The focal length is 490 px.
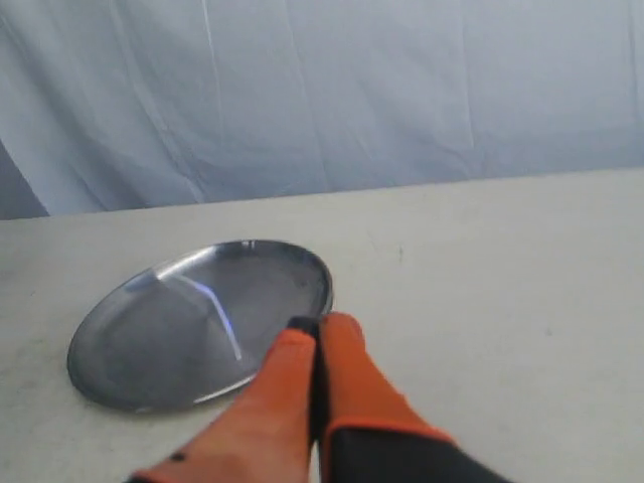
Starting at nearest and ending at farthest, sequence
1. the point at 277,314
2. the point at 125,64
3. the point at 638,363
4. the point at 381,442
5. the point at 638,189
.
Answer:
the point at 381,442 < the point at 638,363 < the point at 277,314 < the point at 638,189 < the point at 125,64

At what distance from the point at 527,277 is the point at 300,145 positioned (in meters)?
0.484

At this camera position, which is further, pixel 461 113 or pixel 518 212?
pixel 461 113

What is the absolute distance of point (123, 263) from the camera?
64.8 centimetres

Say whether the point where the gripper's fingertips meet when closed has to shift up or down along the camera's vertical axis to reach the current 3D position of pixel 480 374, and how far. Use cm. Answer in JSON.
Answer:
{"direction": "down", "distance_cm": 8.0}

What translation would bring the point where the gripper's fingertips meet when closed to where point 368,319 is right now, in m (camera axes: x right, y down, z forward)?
(0.044, 0.057, 0.327)

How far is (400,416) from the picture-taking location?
0.075 m

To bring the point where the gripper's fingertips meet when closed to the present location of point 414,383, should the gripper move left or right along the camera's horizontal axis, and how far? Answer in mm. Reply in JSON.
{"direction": "right", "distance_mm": 70}

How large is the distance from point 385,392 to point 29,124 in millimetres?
1014

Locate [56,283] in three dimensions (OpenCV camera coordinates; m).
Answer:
(-0.336, 0.079, 0.637)

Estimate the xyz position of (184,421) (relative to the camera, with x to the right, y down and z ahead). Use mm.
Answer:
(-105, 154, 386)

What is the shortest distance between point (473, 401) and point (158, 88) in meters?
0.731

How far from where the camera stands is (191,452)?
6.4cm

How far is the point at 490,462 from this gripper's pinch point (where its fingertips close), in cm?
23.9

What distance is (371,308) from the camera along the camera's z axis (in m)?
0.460

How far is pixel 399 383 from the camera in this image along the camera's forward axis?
0.373 metres

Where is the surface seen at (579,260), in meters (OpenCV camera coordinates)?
(0.239, 0.036, 0.462)

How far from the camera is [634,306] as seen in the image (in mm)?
394

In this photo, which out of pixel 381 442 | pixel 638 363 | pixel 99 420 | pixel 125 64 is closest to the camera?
pixel 381 442

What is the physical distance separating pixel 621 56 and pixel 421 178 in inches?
12.32

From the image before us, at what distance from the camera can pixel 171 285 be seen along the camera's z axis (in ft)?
1.858

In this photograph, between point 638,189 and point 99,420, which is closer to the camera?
point 99,420

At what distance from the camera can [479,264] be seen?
0.487 metres

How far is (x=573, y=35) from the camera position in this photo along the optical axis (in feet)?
2.124

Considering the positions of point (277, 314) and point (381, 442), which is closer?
point (381, 442)

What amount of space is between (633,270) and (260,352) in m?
0.331

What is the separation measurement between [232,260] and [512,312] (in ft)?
1.040
